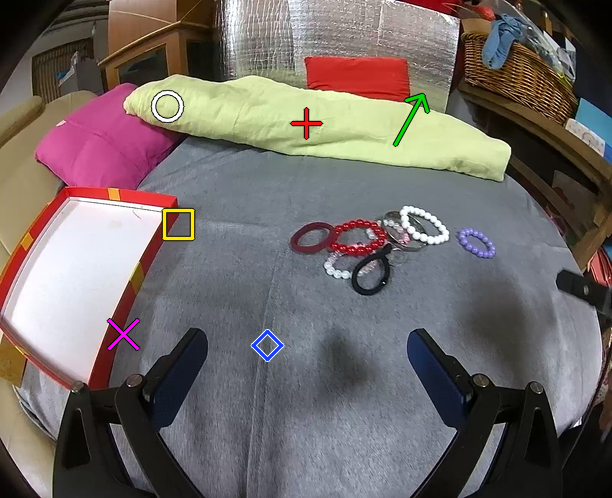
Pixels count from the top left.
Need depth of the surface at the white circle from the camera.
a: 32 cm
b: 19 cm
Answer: a: 32 cm
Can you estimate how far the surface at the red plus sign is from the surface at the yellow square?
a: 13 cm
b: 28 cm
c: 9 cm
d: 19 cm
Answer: b: 28 cm
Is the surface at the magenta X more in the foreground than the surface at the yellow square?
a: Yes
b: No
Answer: a: Yes
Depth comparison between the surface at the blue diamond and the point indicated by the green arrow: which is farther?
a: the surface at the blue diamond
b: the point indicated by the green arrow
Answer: b: the point indicated by the green arrow
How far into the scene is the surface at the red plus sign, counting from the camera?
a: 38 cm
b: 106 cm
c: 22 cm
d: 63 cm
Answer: a: 38 cm
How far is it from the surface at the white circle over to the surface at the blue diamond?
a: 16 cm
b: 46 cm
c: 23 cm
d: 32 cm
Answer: b: 46 cm
